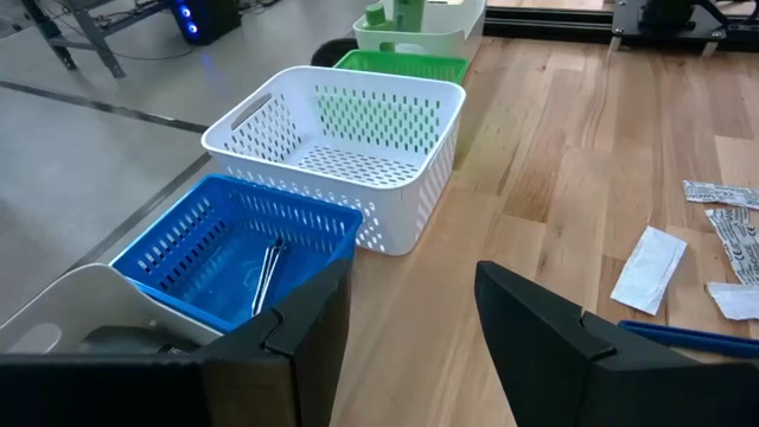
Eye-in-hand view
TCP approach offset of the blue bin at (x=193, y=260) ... 8 inches.
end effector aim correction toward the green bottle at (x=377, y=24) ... Left: 1 inch and up: 5 inches.
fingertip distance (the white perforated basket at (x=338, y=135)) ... 13 inches.
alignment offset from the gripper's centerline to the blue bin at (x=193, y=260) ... Shift 7 inches to the left and 4 inches down.
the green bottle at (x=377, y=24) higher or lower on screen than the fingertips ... Higher.
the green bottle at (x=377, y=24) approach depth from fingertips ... 17 inches.
